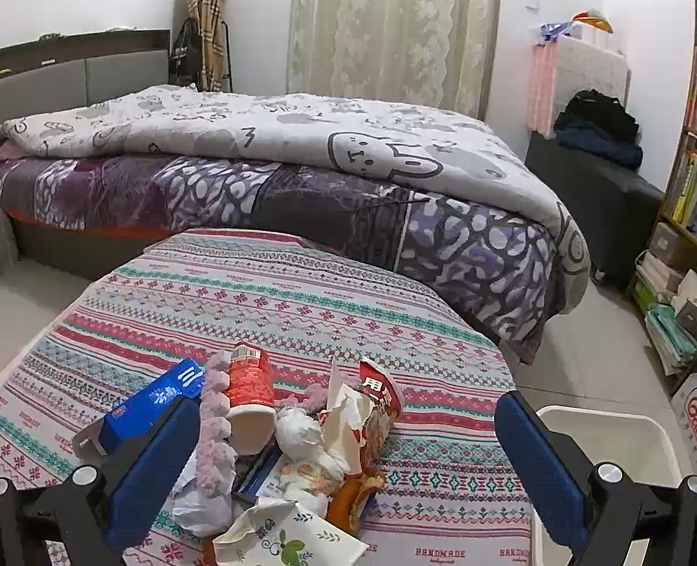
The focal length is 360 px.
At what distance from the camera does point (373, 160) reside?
2.045 ft

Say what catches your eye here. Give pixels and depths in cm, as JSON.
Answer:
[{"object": "round table", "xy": [249, 296], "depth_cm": 45.6}, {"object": "red paper cup", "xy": [249, 397], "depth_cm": 26.9}, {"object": "white floral-printed paper bag", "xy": [289, 556], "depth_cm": 18.1}, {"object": "blue box", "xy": [151, 405], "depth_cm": 26.4}]

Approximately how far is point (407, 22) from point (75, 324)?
255.6 cm

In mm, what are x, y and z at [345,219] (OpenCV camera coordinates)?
(-4, -105, 594)

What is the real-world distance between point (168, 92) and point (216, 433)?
2054mm

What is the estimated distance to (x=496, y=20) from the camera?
5.949 ft

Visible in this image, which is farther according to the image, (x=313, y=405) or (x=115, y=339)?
(x=115, y=339)

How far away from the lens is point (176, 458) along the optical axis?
87 mm

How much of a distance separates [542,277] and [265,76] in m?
2.613

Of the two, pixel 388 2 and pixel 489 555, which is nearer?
pixel 489 555

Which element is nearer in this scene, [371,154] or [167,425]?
[167,425]

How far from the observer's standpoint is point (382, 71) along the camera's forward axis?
7.284ft

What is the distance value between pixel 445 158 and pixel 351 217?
0.703 feet

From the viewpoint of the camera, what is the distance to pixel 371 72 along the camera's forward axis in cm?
223.8

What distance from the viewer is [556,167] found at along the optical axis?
5.218ft

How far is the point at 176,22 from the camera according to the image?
1885mm

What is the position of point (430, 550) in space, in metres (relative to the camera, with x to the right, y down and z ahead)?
(0.064, 0.207, 0.221)

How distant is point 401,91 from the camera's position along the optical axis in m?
2.266
